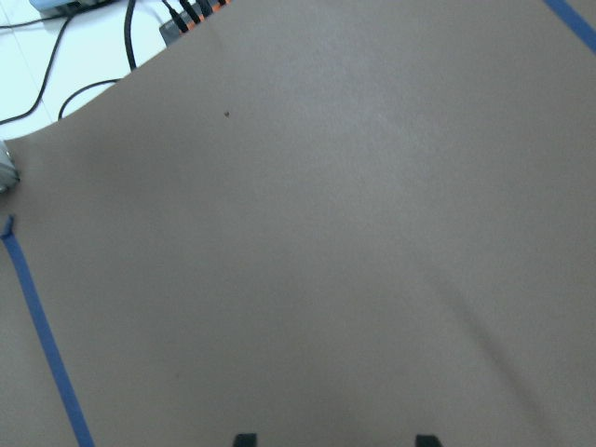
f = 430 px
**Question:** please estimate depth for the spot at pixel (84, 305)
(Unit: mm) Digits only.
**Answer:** 313

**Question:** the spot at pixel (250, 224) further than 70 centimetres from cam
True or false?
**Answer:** False.

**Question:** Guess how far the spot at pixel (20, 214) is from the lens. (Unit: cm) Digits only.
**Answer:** 33.8

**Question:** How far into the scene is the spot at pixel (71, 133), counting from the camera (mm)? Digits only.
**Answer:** 349

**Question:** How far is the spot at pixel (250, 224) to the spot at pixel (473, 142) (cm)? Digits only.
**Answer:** 15.8

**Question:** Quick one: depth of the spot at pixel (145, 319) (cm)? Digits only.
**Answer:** 30.1

